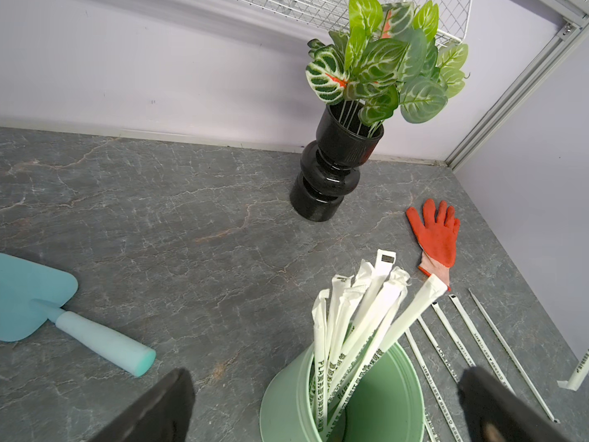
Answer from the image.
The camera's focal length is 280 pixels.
### Suppose the mint-green cup is slid to the right in the camera's view while the gripper stays still. Relative to the gripper, is the mint-green cup moving away from it or toward it?
Options: toward it | away from it
away from it

### If you cut the photo vertically between the mint-green cup and the teal trowel, would the teal trowel be on the right-hand piece?
Options: no | yes
no

### To come at the teal trowel from its side facing the gripper, should you approach it from its left or right, in the camera's view?
Options: right | left
right

